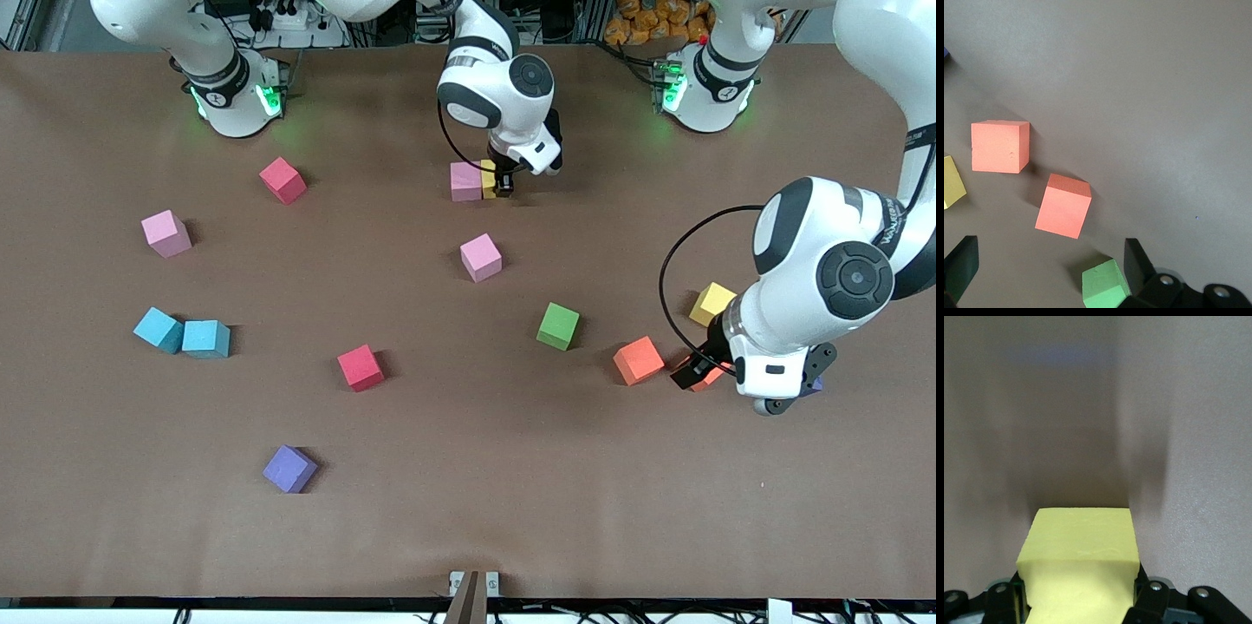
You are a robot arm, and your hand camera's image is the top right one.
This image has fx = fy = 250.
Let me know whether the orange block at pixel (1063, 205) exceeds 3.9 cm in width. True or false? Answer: true
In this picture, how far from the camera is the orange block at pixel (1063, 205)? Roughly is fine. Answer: approximately 32 cm
